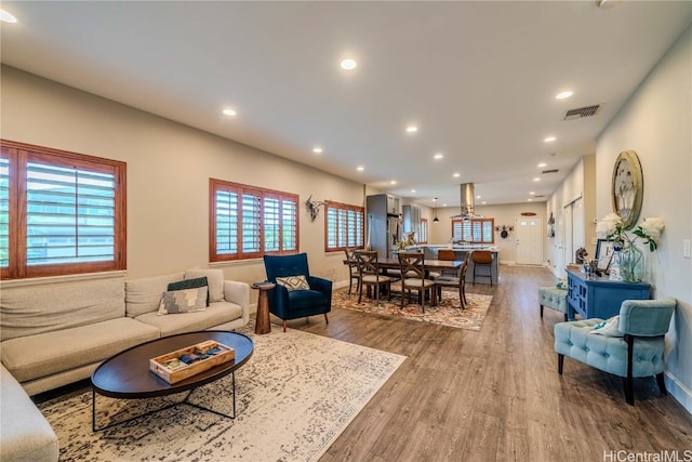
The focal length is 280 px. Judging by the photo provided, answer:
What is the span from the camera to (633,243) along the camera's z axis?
3.00m

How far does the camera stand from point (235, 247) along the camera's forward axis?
4715 millimetres

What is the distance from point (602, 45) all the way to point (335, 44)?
218cm

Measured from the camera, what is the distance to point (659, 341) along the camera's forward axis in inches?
89.1

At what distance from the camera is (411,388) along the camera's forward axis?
252 cm

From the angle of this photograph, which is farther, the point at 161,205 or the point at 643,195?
the point at 161,205

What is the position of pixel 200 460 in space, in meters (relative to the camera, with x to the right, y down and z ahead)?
(-0.88, 1.38, 1.72)

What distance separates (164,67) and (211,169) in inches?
73.9

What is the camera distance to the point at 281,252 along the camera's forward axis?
18.4 ft

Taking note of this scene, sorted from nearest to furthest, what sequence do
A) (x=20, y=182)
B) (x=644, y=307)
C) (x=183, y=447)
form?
(x=183, y=447) → (x=644, y=307) → (x=20, y=182)

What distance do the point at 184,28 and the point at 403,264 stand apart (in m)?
4.23

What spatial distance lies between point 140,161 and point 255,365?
9.32 ft

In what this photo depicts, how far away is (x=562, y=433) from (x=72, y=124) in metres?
5.15

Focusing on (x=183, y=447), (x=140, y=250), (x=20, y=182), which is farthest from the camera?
(x=140, y=250)

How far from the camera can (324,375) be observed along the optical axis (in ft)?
8.93

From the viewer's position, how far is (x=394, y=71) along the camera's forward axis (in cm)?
268

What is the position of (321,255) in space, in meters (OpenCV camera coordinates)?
(-0.57, 0.58, 6.63)

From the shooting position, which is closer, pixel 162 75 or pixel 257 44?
pixel 257 44

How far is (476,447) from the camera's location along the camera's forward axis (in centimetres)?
182

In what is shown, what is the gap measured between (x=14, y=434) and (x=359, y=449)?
1728 millimetres

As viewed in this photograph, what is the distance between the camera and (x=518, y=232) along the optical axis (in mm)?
12461

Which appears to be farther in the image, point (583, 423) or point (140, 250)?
point (140, 250)

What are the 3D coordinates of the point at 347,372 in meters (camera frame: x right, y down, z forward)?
(0.02, 1.39, 2.78)
